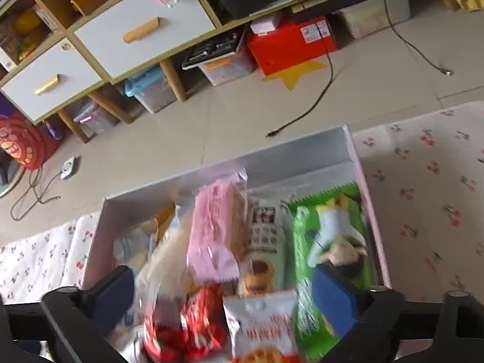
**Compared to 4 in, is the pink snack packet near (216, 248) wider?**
no

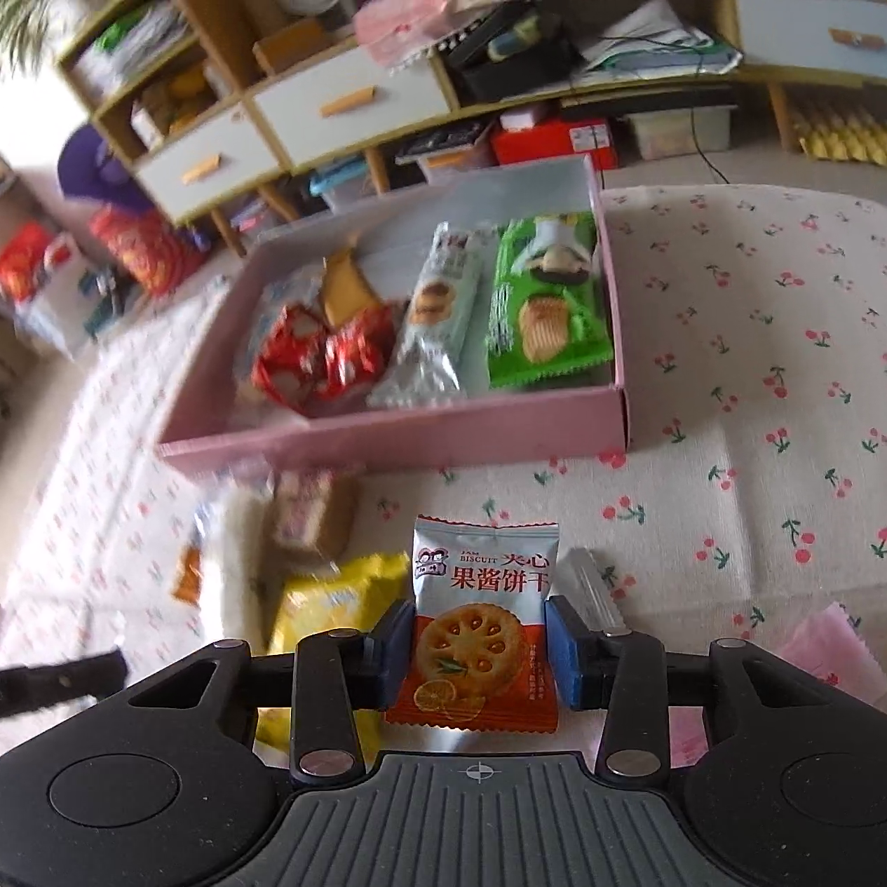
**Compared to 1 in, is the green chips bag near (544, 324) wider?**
yes

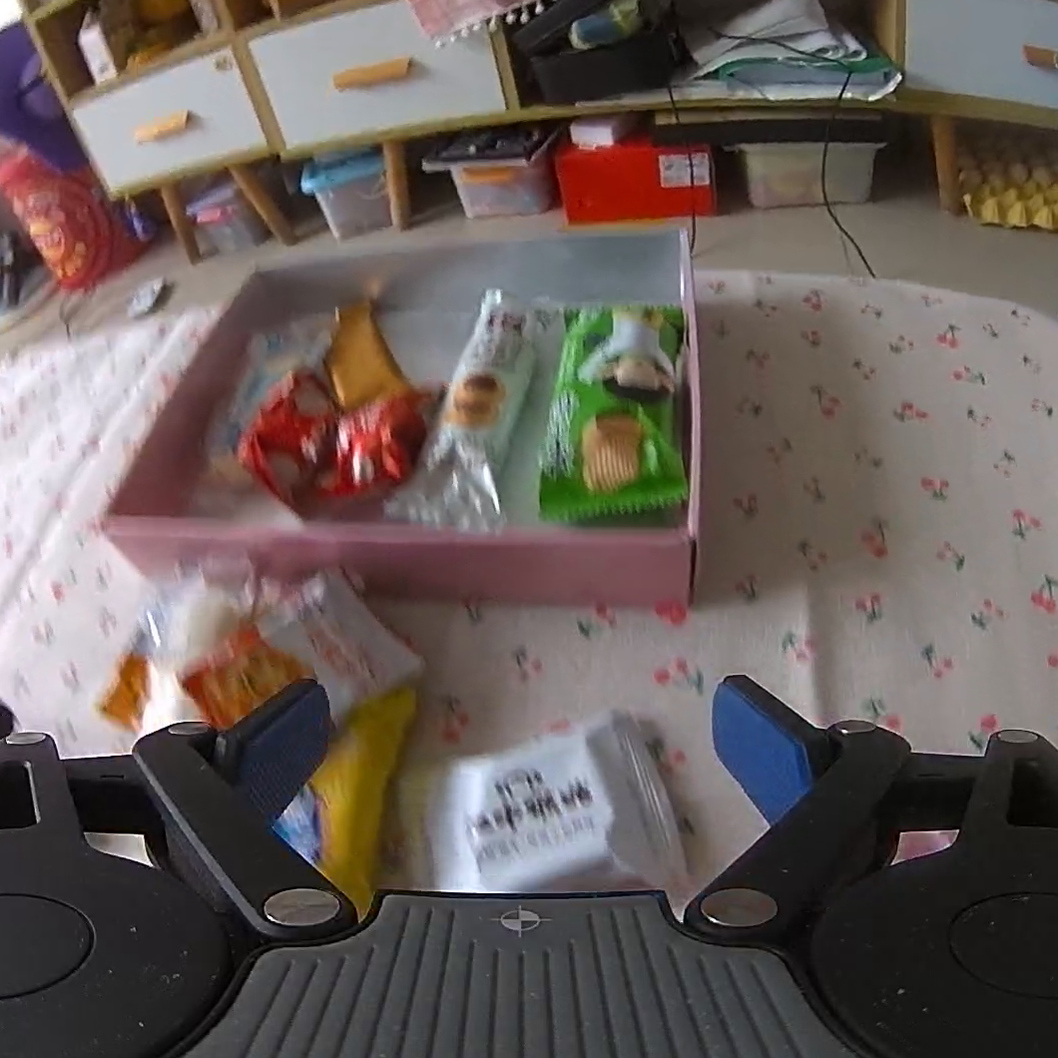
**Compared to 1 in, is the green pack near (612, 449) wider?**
yes

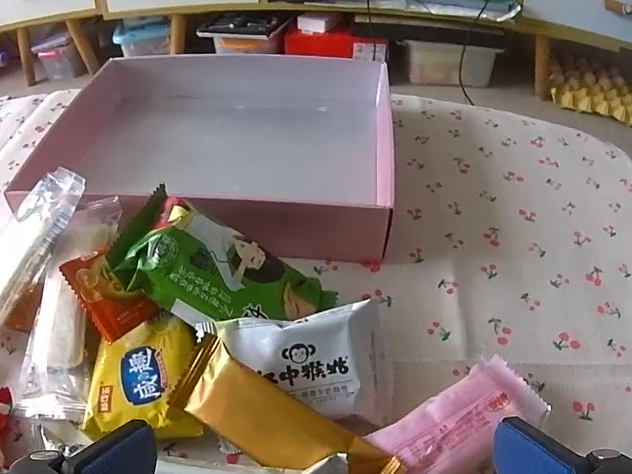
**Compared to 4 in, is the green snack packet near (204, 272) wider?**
no

